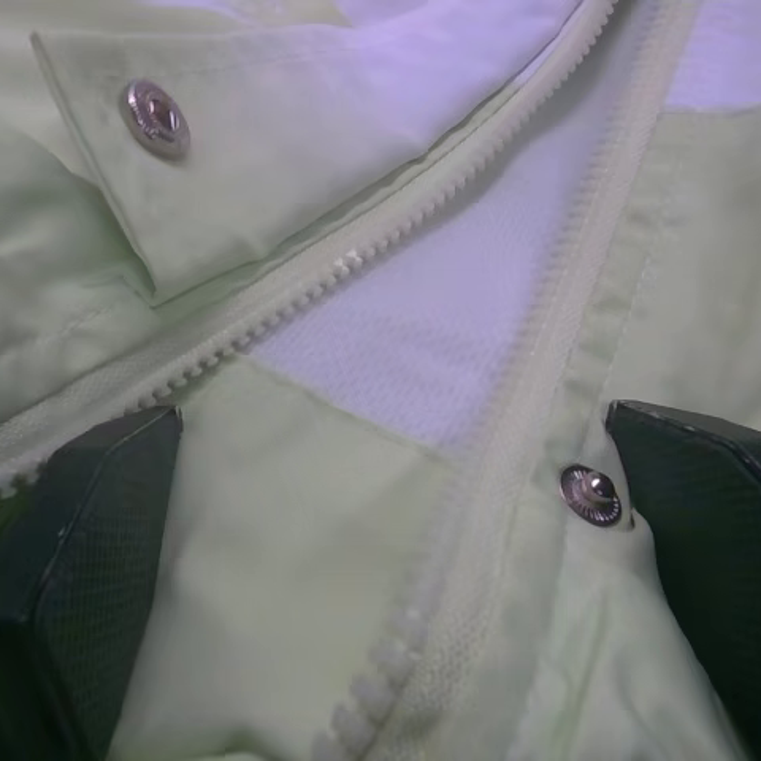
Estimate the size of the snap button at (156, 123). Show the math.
Physical size ~ 1.3 cm
Edge pixels: (133, 82), (177, 160)
Size in pixels = sqrt((177 - 133)**2 + (160 - 82)**2) = 90 px
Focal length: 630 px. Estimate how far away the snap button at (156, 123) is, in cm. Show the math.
Distance from the camera = focal length * physical size / size in pixels = 630 * 1.3 / 90 = 9.1 cm
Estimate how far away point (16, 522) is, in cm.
6.5
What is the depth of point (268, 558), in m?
0.089
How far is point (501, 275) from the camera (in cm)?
11.5
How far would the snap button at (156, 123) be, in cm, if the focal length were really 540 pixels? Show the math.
Distance from the camera = focal length * physical size / size in pixels = 540 * 1.3 / 90 = 7.8 cm
